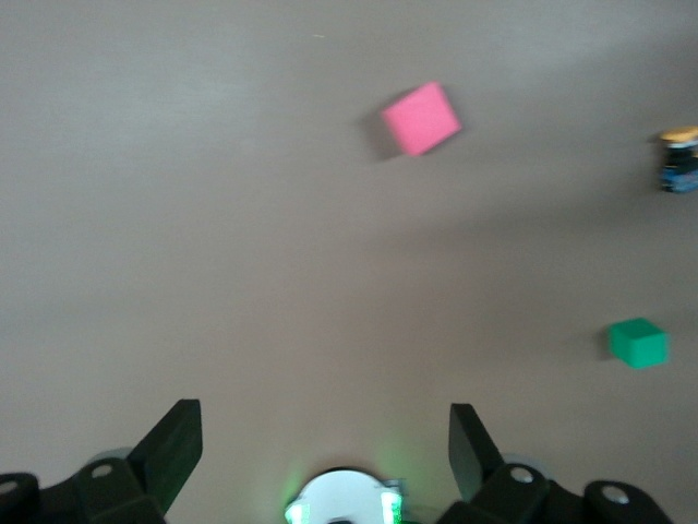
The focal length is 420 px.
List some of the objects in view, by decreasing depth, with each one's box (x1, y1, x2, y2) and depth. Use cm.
green cube: [609, 318, 669, 369]; 58.7 cm
pink cube: [382, 82, 461, 156]; 46.9 cm

